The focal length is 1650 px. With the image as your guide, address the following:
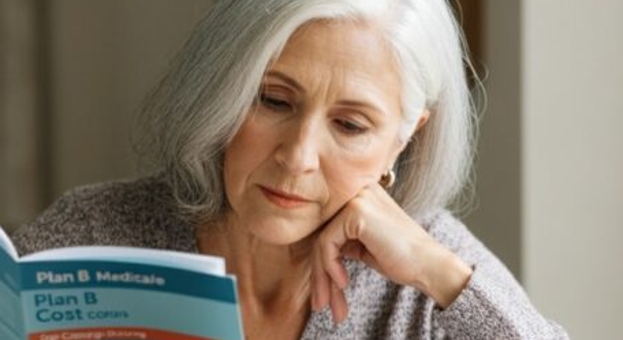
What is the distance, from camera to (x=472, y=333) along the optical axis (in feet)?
5.29

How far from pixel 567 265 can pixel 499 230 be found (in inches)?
4.9

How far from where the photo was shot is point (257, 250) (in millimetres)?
1788

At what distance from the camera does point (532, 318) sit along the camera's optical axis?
168 centimetres

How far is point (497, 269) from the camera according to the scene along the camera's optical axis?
1.77 meters

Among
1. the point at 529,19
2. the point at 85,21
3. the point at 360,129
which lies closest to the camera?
the point at 360,129

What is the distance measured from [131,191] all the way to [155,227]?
6 centimetres

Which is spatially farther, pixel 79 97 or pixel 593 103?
pixel 79 97

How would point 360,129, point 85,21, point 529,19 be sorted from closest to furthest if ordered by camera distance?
point 360,129
point 529,19
point 85,21

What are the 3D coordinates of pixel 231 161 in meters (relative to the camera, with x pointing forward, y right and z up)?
(1.67, -0.08, 0.01)

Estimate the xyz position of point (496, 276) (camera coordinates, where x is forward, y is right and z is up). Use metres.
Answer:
(1.74, 0.19, -0.11)

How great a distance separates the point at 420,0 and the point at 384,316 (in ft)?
1.11

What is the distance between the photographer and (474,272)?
64.0 inches

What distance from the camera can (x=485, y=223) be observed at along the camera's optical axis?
248 cm

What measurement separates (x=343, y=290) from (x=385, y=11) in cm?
29

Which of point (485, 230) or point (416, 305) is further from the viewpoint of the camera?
point (485, 230)

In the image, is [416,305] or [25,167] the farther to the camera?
[25,167]

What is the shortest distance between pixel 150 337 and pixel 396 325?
0.55m

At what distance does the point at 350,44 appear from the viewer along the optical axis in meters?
1.65

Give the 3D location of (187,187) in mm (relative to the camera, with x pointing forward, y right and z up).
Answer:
(1763, -132, -19)

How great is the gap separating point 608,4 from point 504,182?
0.95 feet

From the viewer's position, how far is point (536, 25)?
2333 millimetres

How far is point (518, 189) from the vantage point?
2356 mm
